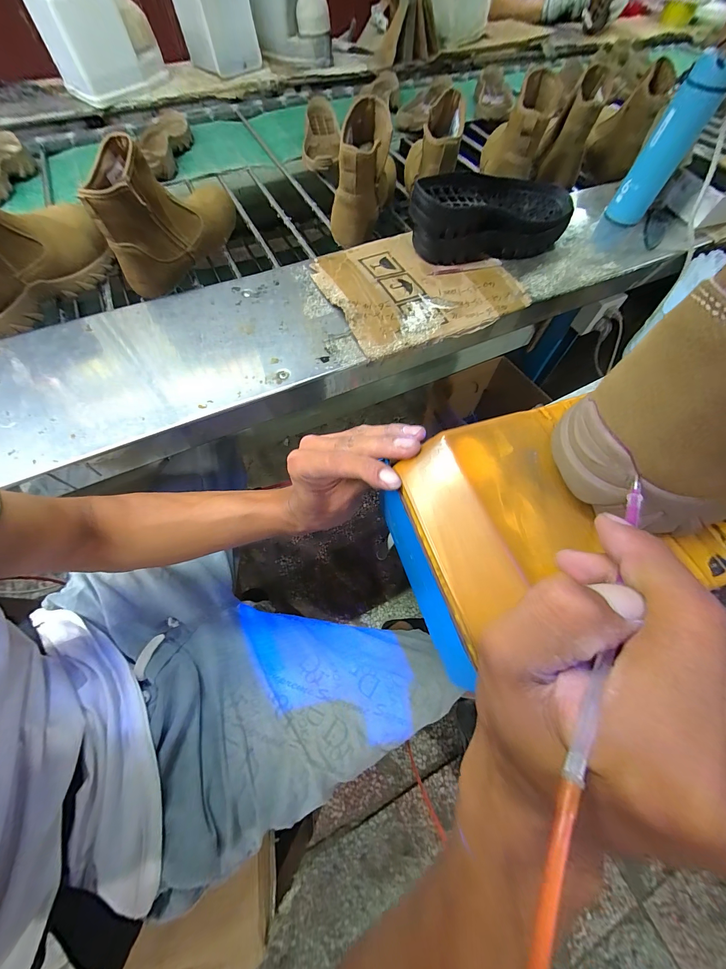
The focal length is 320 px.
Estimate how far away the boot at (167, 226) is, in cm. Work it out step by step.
Edges: (90, 173), (223, 247)
Actual size ≈ 24.0 cm
Apparent size = sqrt((223 - 90)^2 + (247 - 173)^2) = 152 px
Depth = focal length * actual size / apparent size = 320 * 24.0 / 152 = 50.5 cm
